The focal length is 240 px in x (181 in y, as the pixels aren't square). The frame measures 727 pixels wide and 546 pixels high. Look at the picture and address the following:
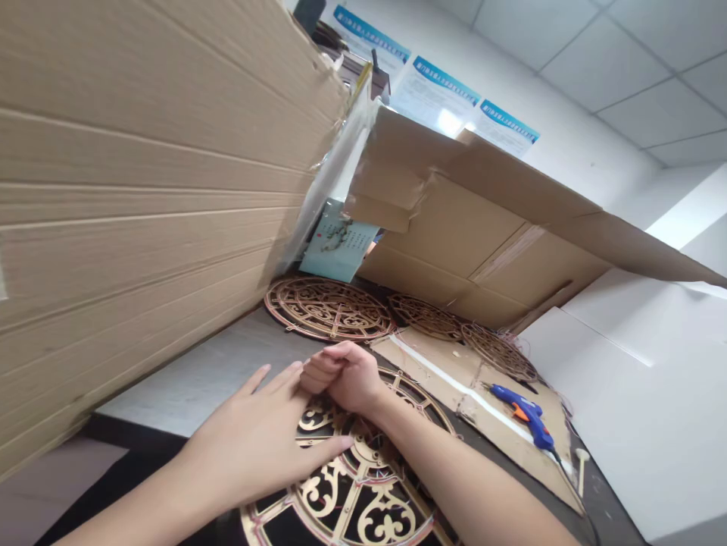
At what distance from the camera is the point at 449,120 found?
1752mm

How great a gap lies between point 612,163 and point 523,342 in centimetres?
227.0

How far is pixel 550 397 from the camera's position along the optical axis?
0.498 m

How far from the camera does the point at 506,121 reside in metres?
1.655

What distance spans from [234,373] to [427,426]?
235 millimetres

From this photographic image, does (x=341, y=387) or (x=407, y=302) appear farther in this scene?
(x=407, y=302)

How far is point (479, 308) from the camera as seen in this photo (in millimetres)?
769

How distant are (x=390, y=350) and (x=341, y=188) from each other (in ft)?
1.612

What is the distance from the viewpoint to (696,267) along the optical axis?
42.4 centimetres

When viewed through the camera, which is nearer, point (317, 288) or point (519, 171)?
point (519, 171)

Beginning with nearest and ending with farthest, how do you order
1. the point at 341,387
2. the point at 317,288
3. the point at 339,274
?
the point at 341,387, the point at 317,288, the point at 339,274

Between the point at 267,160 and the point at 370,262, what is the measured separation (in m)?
0.523

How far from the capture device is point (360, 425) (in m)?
0.290

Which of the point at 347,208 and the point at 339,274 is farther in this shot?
the point at 339,274

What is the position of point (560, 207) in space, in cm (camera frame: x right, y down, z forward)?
(43.7, -19.3, 47.3)

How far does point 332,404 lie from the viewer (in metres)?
0.305

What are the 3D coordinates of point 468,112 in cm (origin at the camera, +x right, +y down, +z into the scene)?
(76.7, -156.0, 167.3)

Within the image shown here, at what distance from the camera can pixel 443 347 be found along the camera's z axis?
1.769 ft

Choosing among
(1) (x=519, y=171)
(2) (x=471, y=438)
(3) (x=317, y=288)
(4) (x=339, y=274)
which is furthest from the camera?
(4) (x=339, y=274)

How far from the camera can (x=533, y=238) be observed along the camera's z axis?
1.994ft

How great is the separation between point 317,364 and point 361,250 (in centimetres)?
42.5

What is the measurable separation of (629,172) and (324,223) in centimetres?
266.5

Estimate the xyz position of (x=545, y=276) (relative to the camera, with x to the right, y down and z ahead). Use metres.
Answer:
(0.550, 0.016, 0.652)
